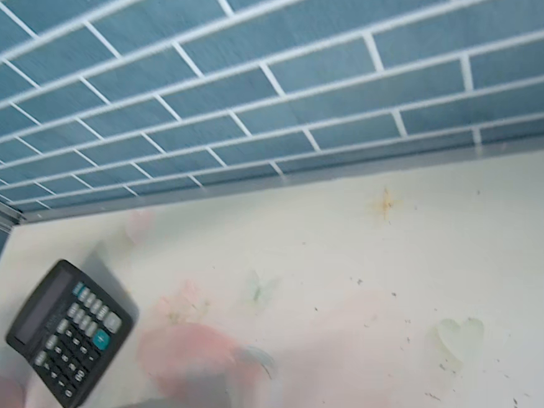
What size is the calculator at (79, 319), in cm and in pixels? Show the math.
Physical span ~ 12.0 cm
Opposite edges: (37, 373), (102, 290)
Apparent span = sqrt((102 - 37)**2 + (373 - 290)**2) = 105 px
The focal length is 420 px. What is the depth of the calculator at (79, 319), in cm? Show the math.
Depth = focal length * physical span / apparent span = 420 * 12.0 / 105 = 48.0 cm
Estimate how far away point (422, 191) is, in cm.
38.8
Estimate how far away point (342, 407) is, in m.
0.346
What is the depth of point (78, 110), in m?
0.465
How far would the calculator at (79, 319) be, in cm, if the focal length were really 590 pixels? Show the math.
Depth = focal length * physical span / apparent span = 590 * 12.0 / 105 = 67.4 cm
